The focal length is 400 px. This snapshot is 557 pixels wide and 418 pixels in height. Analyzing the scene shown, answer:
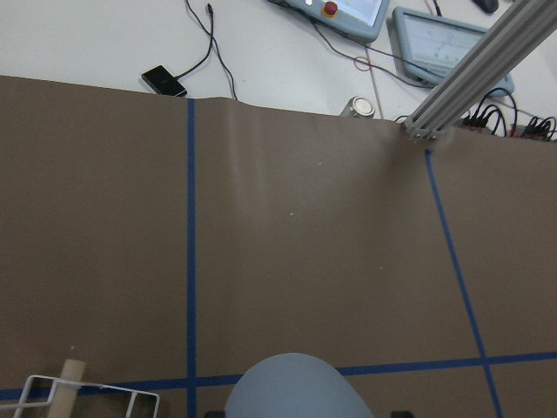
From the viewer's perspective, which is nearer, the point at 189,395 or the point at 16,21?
the point at 189,395

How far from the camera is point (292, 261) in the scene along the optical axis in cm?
54.9

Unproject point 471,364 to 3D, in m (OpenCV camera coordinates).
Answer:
(0.267, 0.213, 0.559)

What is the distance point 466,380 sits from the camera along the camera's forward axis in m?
0.547

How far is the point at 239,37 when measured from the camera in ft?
2.709

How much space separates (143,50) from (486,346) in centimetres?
75.2

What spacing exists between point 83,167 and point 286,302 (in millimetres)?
316

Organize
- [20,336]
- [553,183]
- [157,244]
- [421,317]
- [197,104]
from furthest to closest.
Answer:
[553,183], [197,104], [421,317], [157,244], [20,336]

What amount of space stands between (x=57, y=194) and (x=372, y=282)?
0.430 metres

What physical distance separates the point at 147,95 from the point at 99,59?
18.6 centimetres

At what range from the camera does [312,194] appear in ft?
1.976

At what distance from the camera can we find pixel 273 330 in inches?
19.88

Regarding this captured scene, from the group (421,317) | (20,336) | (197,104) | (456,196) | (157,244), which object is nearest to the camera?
(20,336)

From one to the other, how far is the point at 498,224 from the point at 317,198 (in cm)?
32.4

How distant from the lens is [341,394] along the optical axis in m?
0.164

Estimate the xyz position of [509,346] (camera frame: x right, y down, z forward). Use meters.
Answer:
(0.337, 0.198, 0.588)

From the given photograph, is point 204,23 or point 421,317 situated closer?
point 421,317

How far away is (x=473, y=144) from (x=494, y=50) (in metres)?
0.248

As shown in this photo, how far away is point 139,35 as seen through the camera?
0.754 m

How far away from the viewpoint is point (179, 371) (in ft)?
1.502

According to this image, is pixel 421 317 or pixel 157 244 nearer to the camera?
pixel 157 244

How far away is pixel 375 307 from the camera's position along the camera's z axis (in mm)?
555

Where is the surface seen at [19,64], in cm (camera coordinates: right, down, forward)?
(-42.0, -23.8, 65.2)
